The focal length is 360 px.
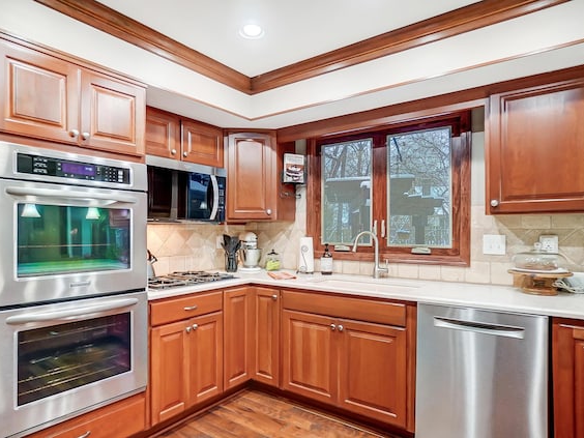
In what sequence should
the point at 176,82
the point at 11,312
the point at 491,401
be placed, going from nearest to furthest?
the point at 11,312 → the point at 491,401 → the point at 176,82

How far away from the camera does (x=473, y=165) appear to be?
258cm

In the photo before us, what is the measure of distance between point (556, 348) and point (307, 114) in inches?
81.3

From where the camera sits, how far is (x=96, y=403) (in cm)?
183

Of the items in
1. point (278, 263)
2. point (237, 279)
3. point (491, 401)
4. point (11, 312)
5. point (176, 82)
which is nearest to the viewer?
point (11, 312)

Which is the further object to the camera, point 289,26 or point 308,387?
point 308,387

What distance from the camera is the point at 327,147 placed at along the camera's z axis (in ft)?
10.8

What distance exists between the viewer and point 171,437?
222cm

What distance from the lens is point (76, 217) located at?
178 cm

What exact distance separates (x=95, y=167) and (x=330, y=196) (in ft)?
6.49

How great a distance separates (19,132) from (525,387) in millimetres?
2663

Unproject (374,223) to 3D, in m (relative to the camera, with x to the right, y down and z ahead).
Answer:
(0.67, 0.03, 3.00)

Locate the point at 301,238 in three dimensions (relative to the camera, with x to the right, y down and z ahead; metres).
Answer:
(0.08, 0.17, 3.20)

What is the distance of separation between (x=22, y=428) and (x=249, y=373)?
152 centimetres

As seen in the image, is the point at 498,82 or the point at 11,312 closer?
the point at 11,312

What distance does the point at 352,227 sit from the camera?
3149 millimetres

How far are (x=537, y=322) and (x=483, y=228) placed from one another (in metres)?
0.87

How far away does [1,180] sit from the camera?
151cm

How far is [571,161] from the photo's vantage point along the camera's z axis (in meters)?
2.01

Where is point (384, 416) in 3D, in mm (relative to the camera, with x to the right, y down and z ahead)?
(562, 1205, 2243)

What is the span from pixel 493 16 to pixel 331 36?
86cm

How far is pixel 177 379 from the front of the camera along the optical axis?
7.45 ft
